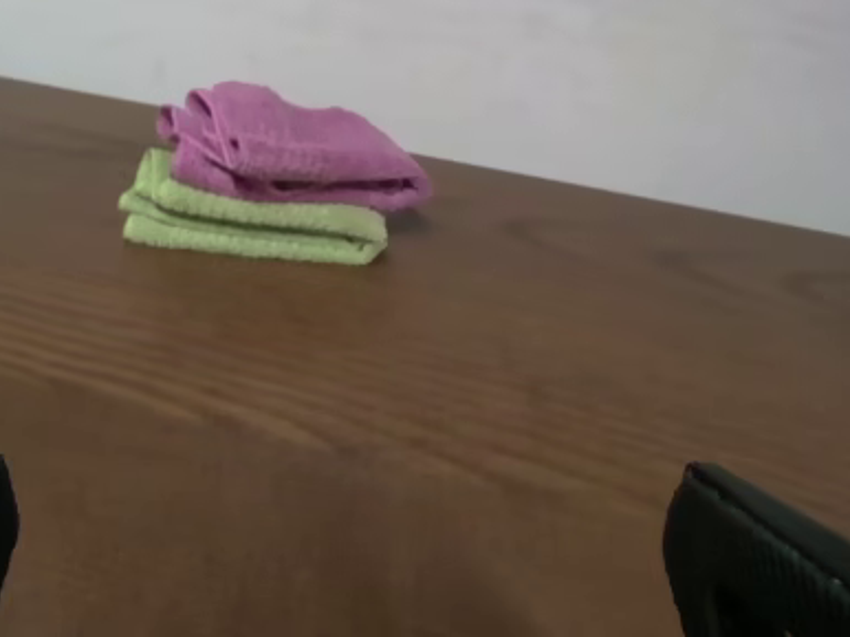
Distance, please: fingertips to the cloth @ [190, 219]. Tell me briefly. It's 35.7 cm.
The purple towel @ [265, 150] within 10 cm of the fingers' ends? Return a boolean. false
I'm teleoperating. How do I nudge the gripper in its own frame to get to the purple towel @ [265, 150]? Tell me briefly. It's 4.2 cm left, 6.5 cm down and 33.0 cm forward.
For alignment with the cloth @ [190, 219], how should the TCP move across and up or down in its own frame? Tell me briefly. You'd move 8.9 cm left and 10.8 cm down.
